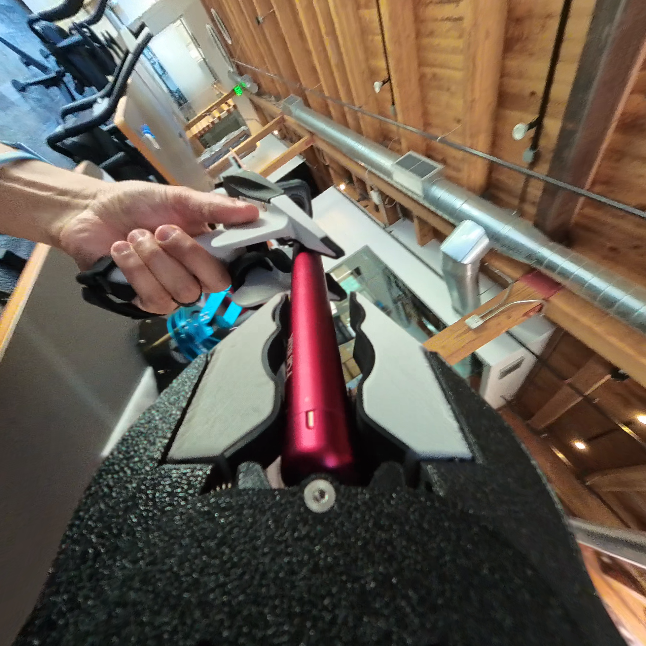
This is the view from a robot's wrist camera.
From the viewpoint of this photo, the surface at [227, 531] is 0.05 metres away.
Relative to the camera, the surface at [357, 23] is deeper than the surface at [210, 260] by 3.45 metres.
The surface at [188, 143] sits 2.30 metres from the camera.
The camera is separated from the surface at [264, 428] by 0.07 metres.
The surface at [565, 84] sits 2.15 metres from the camera.
The surface at [610, 539] appears at a camera distance of 4.02 metres.
